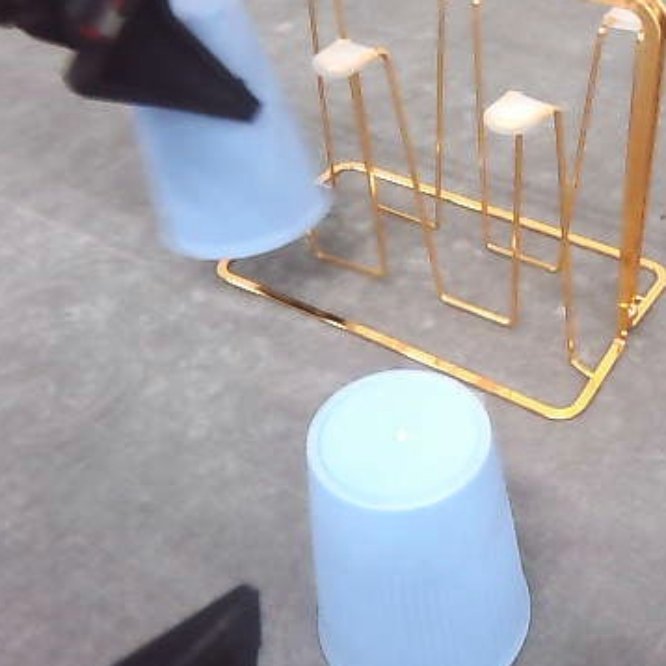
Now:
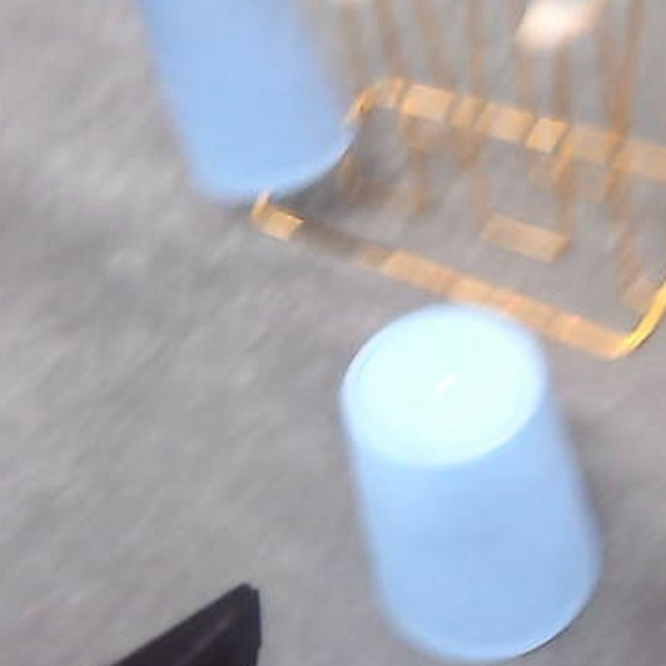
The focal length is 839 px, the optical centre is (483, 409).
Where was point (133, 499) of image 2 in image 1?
[79, 545]
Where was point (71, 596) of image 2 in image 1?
[12, 638]
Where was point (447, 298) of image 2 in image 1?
[399, 363]
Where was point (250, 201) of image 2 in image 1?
[214, 264]
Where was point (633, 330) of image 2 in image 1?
[572, 401]
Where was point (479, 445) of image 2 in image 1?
[425, 498]
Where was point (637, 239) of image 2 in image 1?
[577, 318]
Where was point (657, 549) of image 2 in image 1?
[587, 607]
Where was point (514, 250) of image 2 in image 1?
[463, 322]
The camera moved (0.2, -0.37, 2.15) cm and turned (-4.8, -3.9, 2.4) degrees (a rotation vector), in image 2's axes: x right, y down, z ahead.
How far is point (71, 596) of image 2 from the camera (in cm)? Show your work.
Same point in image 1: (12, 638)
Lens distortion: small
Corrected for the turn = (12, 638) rotated by (4.8, 3.9, -2.4) degrees = (101, 575)
Shift in x = 101 - 71 = 30 px
Pixels from centre = 101 - 483 = -382 px
Depth = (focal length * move right - pixels from centre * move ahead) / shift = (839 * 0.2 - (-382) * 2.15) / 30 = (167.8 - (-821.3)) / 30 = 989.1 / 30 = 33.0 cm
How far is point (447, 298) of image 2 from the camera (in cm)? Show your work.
Same point in image 1: (399, 363)
Lens distortion: small
Corrected for the turn = (399, 363) rotated by (4.8, 3.9, -2.4) degrees = (453, 295)
Shift in x = 453 - 447 = 6 px, too small to triangulate
Depth: about 39.8 cm
